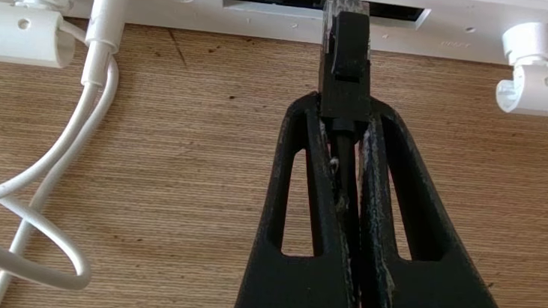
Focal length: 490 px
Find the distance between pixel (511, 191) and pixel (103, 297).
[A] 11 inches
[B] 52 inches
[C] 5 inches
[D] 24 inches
C
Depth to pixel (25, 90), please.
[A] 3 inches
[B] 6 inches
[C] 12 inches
B
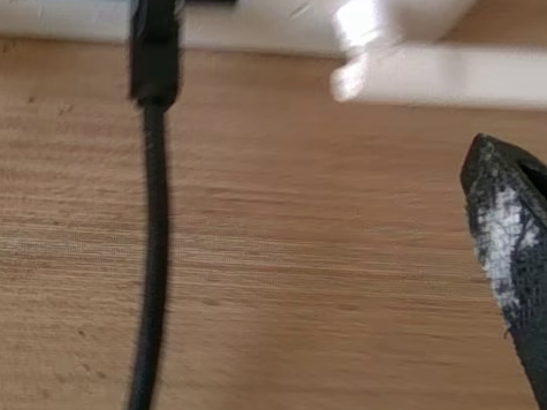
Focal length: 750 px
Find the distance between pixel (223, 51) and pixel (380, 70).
2 inches
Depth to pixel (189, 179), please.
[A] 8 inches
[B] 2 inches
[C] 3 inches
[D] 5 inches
A
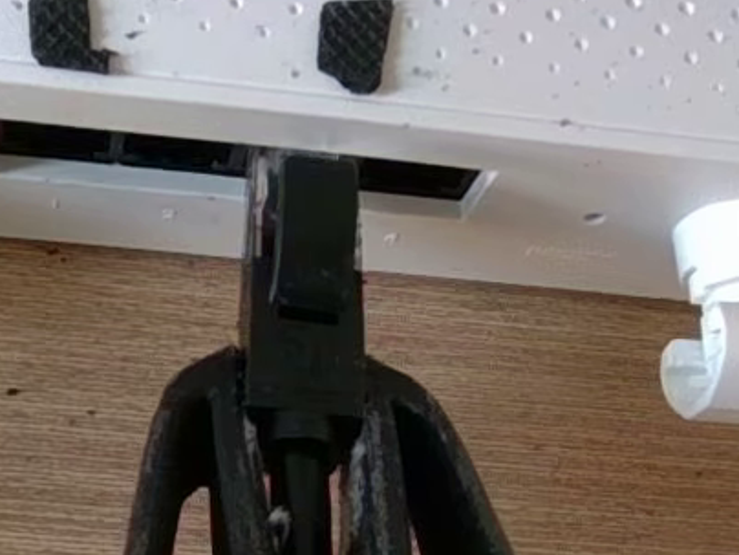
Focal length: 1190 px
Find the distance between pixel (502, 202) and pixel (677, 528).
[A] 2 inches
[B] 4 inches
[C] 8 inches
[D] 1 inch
A
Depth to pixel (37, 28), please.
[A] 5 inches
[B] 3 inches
A
